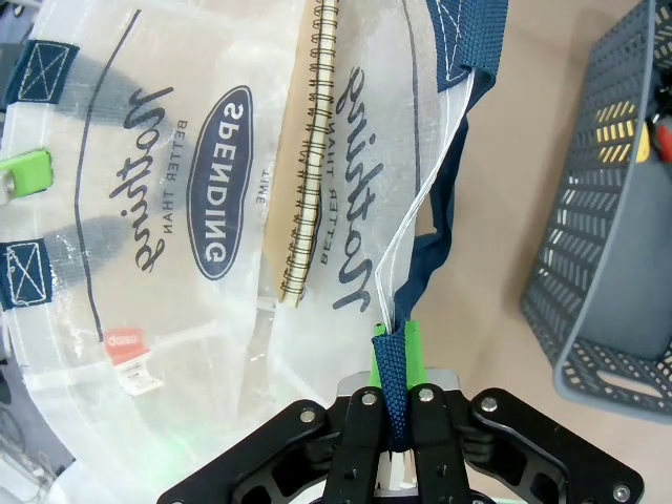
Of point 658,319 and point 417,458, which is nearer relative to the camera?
point 417,458

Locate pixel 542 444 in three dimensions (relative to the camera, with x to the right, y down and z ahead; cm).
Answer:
(5.1, 4.3, 7.5)

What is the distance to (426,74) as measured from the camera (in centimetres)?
11.6

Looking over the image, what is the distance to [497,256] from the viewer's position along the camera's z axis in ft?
1.037

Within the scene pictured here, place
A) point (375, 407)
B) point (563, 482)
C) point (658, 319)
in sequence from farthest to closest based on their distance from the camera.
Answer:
1. point (658, 319)
2. point (375, 407)
3. point (563, 482)

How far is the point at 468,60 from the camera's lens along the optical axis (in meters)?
0.105

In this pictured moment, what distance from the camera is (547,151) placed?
295 mm

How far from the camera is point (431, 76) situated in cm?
11.5

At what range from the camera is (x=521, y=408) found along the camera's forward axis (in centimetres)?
8.8

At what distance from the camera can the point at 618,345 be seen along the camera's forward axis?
0.987 ft

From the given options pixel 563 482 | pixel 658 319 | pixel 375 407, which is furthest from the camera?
pixel 658 319

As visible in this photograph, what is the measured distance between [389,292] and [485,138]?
0.241 m

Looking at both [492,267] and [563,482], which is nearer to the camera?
[563,482]

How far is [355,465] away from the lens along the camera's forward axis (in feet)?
0.257

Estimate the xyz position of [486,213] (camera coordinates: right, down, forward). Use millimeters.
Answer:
(136, -44, 313)

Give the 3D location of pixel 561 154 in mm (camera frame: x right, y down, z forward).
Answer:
(207, -98, 292)

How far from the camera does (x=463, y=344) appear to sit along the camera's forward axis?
0.332 m

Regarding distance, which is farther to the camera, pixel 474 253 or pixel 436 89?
pixel 474 253

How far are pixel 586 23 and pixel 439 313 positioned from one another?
0.332 metres

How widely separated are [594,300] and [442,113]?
0.295 metres

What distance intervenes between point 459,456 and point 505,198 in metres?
0.282

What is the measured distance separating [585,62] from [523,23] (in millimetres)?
71

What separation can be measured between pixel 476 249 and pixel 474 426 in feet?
0.826
